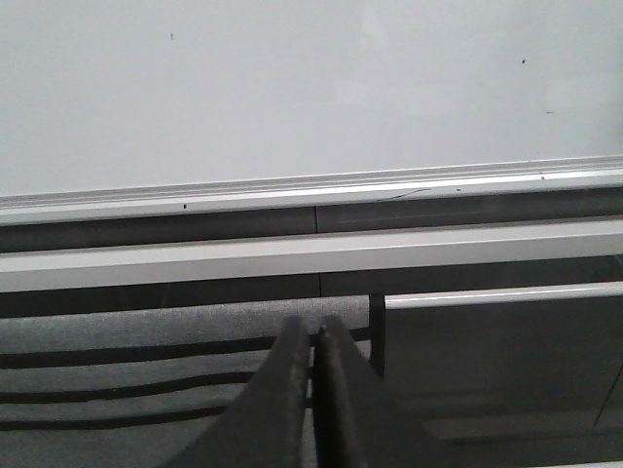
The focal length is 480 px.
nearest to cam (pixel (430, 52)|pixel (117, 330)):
Pixel (430, 52).
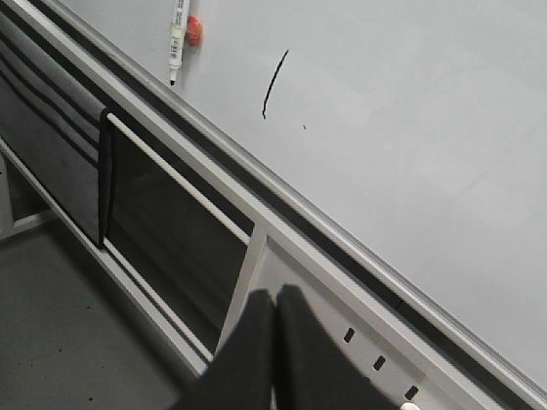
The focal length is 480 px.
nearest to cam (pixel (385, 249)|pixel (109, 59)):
Pixel (385, 249).
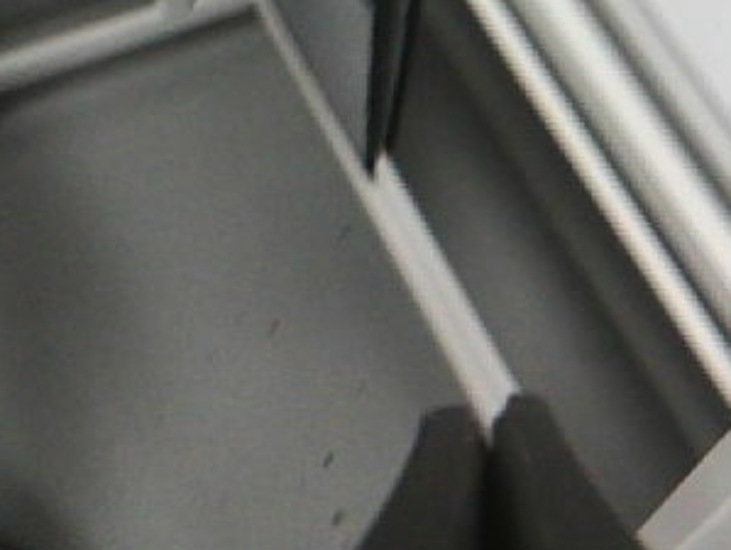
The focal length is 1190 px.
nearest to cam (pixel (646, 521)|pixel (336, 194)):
Pixel (646, 521).
